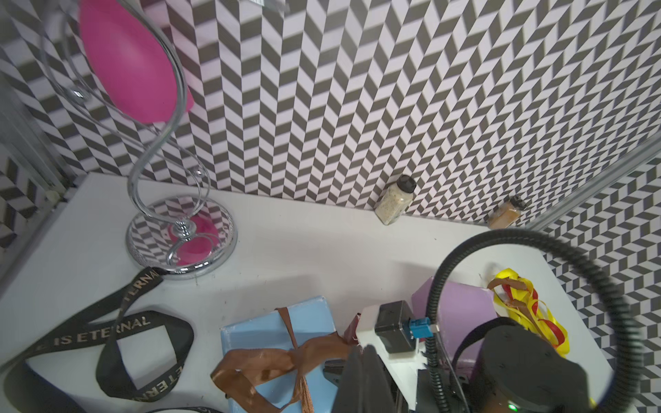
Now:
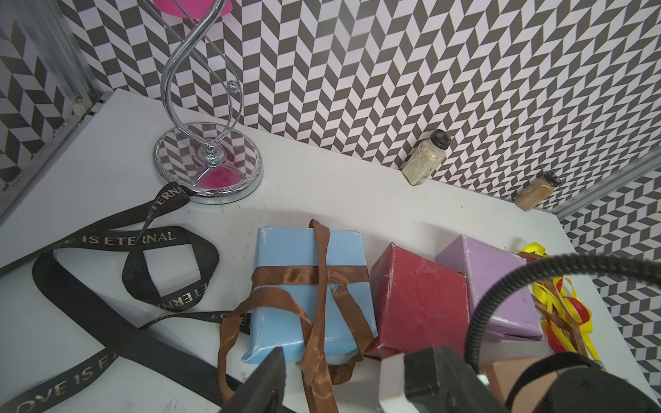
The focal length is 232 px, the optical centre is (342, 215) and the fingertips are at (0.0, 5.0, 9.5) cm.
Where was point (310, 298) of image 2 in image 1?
[279, 382]
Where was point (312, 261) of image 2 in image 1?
[281, 339]
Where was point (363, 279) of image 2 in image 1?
[333, 350]
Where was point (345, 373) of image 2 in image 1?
out of view
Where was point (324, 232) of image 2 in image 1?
[286, 315]
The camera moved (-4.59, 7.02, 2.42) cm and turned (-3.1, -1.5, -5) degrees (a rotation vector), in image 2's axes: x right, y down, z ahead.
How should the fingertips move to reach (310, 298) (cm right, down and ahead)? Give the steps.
Match in image 1: (279, 382)
Lens distortion: small, but non-square pixels can throw off triangulation
Estimated depth ≈ 26.3 cm
Right of the camera ≈ -3.7 cm
Down from the camera ≈ 8.8 cm
From the fingertips = (right, down, depth) - fingertips = (-3.7, 8.8, 26.3) - (0.0, 5.0, 9.5) = (-3.7, 3.8, 16.8) cm
Is that point where the fingertips would close? no
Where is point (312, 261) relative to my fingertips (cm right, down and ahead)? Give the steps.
Match in image 1: (281, 339)
Lens distortion: small, but non-square pixels can throw off triangulation
Estimated depth ≈ 28.4 cm
Right of the camera ≈ -3.7 cm
Down from the camera ≈ 5.3 cm
From the fingertips = (right, down, depth) - fingertips = (-3.7, 5.3, 28.4) - (0.0, 5.0, 9.5) = (-3.7, 0.3, 18.9) cm
Is that point where the fingertips would close? no
